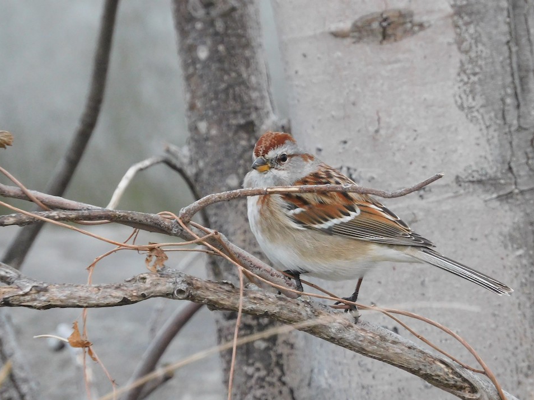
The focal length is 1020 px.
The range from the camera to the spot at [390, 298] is 53.1cm.
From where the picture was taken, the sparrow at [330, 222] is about 55.2cm away.
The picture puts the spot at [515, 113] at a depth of 51.1cm.
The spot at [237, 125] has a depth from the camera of 63.5cm.
